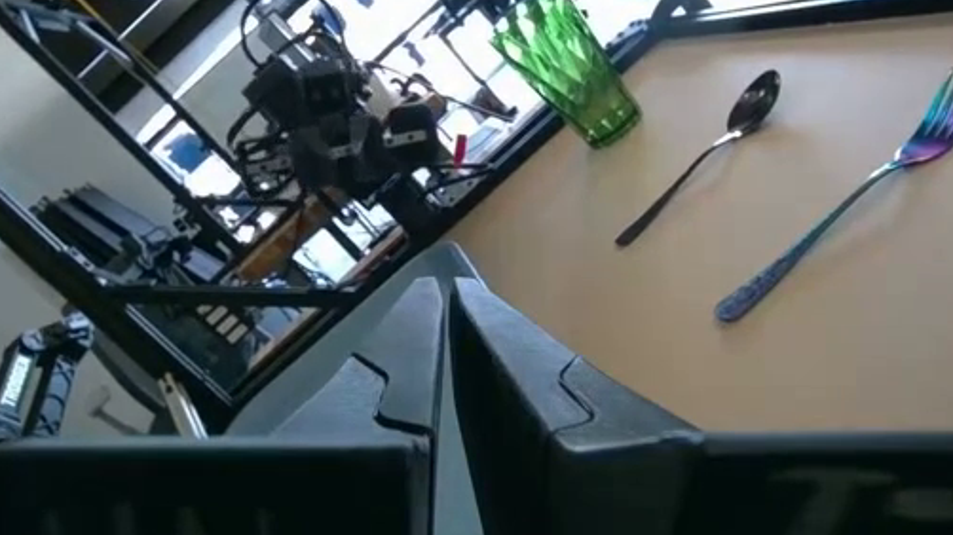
1. Which one is the hand closer to, the spoon or the fork?
The fork.
